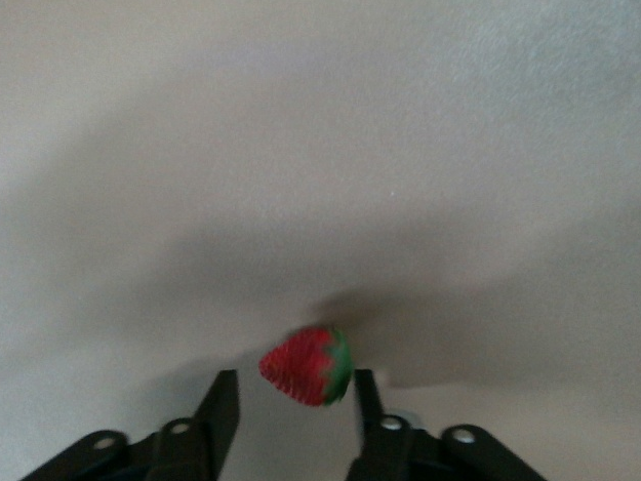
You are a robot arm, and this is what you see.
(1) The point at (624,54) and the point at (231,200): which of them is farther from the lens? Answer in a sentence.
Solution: My answer is the point at (231,200).
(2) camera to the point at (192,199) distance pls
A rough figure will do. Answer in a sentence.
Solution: I'd estimate 18 centimeters.
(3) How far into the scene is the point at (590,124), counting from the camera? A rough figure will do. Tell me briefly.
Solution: Depth: 13 centimeters.
